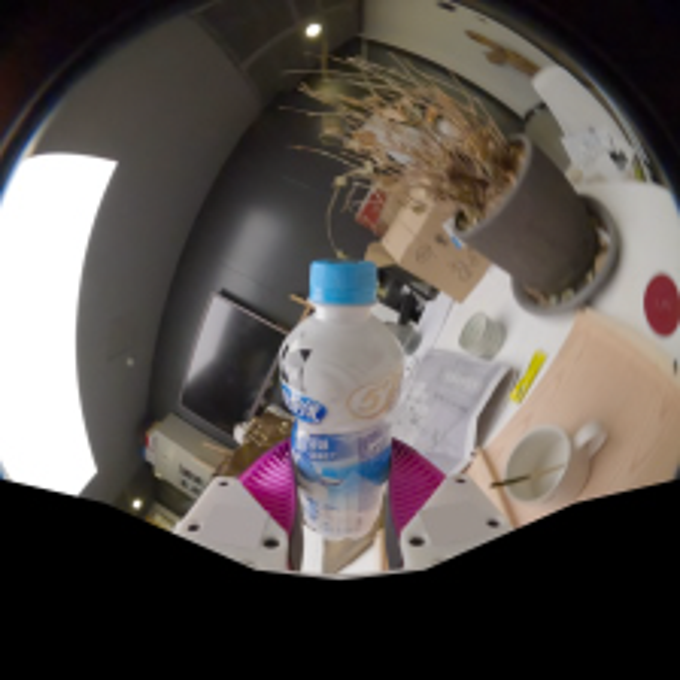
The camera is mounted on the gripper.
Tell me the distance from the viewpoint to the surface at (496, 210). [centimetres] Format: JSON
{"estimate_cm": 25.4}
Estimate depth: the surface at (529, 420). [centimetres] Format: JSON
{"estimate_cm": 29.3}
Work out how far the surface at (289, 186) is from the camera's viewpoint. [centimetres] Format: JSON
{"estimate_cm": 223.3}
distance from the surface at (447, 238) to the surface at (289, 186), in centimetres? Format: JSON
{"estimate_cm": 217.9}
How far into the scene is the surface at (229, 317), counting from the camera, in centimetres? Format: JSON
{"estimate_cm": 246.6}
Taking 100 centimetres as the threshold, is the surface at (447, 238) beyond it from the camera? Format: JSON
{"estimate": false}
